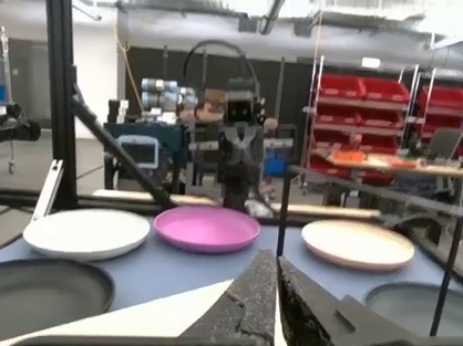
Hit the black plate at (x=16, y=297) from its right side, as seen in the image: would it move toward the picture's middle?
no
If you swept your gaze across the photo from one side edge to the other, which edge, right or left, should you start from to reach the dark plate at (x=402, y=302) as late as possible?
left
